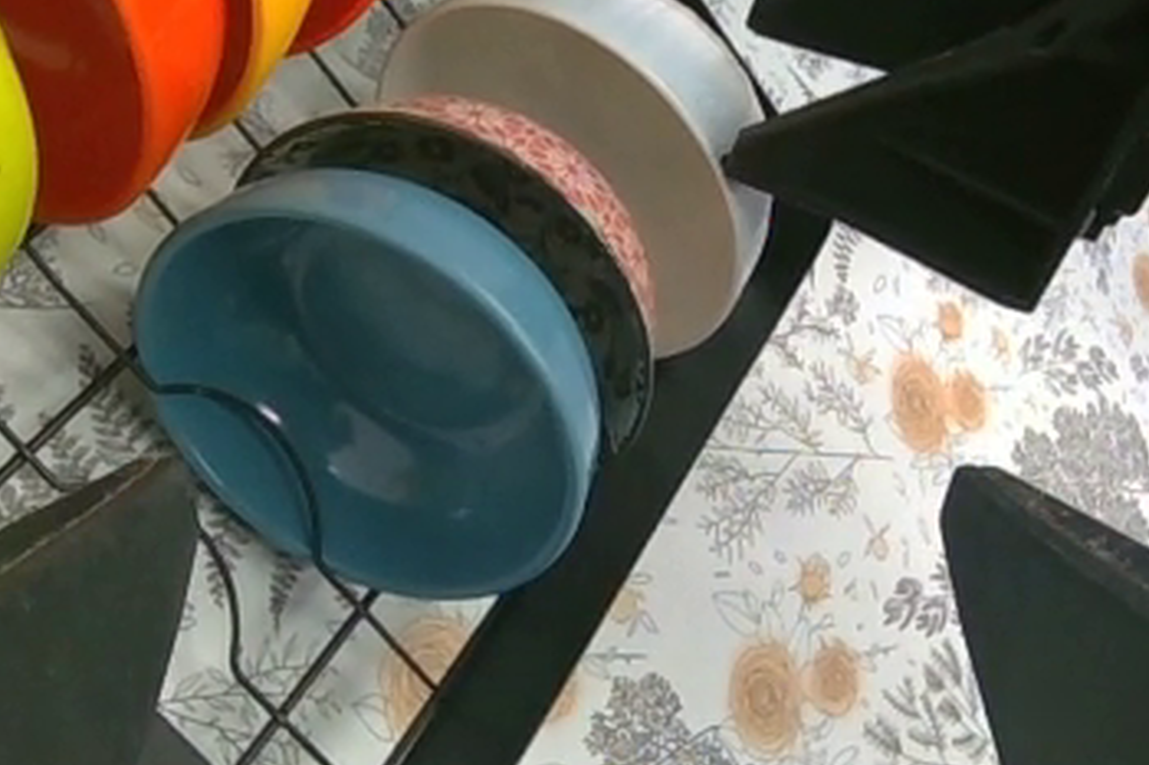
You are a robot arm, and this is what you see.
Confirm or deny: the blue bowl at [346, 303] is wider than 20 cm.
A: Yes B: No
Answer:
B: No
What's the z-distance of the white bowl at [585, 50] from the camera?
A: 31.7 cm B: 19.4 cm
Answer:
A: 31.7 cm
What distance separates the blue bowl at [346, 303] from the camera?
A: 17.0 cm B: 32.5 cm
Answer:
B: 32.5 cm
